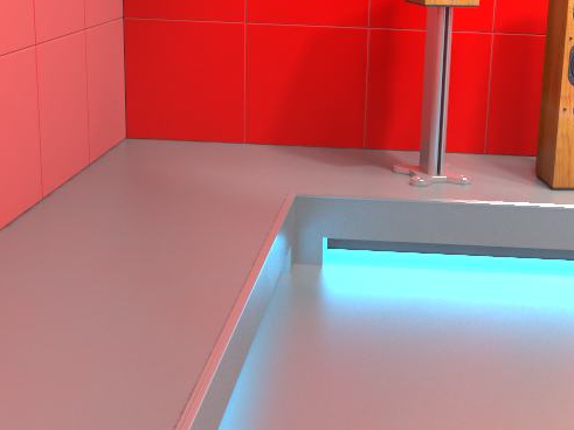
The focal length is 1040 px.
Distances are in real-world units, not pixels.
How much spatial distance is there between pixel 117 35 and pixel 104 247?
1.48 m

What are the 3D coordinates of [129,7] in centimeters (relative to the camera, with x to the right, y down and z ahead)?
(-64, -84, 425)

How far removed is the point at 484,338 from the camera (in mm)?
2996

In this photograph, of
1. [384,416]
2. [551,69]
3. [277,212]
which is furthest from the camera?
[551,69]

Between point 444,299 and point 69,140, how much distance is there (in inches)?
55.9

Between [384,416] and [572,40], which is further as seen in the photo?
[572,40]

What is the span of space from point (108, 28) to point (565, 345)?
2.16m

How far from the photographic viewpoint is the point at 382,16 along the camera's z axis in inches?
163

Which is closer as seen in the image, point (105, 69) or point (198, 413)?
point (198, 413)

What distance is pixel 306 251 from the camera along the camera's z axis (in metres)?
3.61

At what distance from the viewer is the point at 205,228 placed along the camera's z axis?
3.16 m

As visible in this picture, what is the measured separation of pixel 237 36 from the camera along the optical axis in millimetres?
4227

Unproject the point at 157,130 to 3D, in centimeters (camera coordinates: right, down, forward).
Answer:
(-54, -35, 437)

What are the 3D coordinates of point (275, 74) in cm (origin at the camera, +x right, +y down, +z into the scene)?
(-5, -58, 425)

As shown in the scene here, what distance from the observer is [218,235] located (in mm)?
3093

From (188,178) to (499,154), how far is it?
1.32 metres

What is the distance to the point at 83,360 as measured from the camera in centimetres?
222

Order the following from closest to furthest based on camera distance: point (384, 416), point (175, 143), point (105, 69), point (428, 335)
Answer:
point (384, 416) < point (428, 335) < point (105, 69) < point (175, 143)

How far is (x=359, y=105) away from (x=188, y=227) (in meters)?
1.32

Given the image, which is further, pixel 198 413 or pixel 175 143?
pixel 175 143

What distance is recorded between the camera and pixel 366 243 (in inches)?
149

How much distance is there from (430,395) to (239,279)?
0.58 metres

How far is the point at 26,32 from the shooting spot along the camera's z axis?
3227 millimetres
